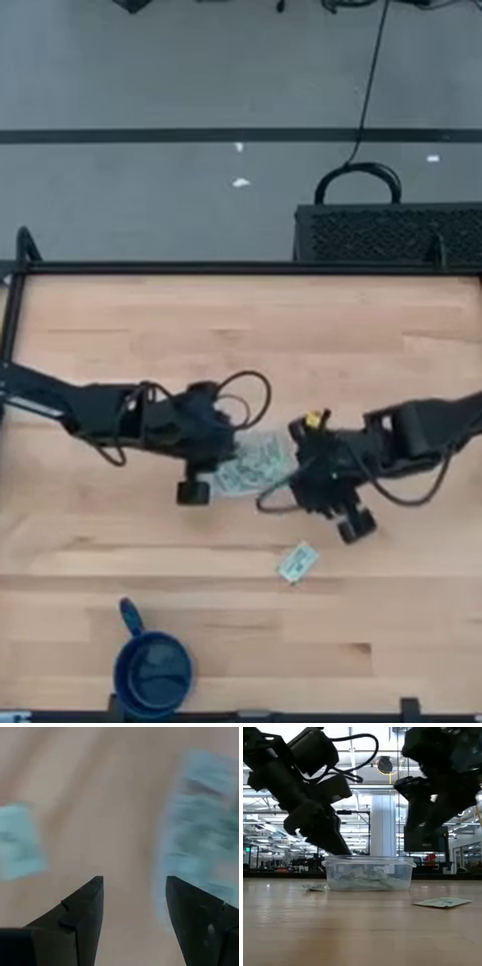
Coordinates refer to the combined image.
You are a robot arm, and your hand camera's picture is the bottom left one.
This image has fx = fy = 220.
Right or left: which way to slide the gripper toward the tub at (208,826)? Right.
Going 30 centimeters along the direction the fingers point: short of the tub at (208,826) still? No.
